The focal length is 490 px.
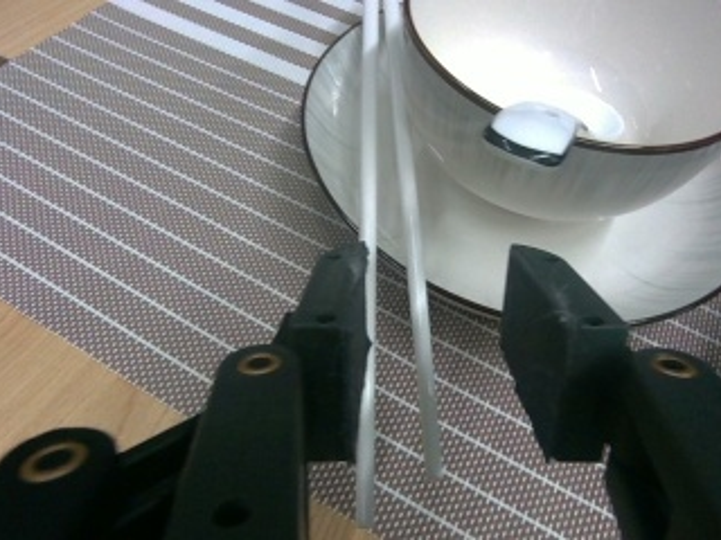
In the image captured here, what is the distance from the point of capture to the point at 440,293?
14.1 cm

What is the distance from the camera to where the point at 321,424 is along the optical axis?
7.9cm

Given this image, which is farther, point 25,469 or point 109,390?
point 109,390

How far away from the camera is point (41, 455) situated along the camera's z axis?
59 millimetres

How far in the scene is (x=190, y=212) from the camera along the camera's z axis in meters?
0.197

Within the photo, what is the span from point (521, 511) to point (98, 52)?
275 mm

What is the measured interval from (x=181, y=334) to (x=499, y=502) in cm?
11.5

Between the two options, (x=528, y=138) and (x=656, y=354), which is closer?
(x=656, y=354)

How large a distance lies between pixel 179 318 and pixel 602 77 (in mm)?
183

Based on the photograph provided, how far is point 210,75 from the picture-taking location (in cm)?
24.2

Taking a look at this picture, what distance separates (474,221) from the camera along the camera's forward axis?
187mm

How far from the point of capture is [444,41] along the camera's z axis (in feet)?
0.561

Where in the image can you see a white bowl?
(636, 102)

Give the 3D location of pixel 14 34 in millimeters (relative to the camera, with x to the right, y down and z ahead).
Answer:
(-175, -119, 257)

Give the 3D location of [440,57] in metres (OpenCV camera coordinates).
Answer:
(0.029, -0.076, 0.172)

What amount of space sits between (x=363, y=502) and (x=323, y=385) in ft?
0.253

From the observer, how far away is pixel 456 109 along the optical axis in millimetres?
133

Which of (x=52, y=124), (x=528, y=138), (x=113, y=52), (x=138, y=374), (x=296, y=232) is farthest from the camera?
(x=113, y=52)
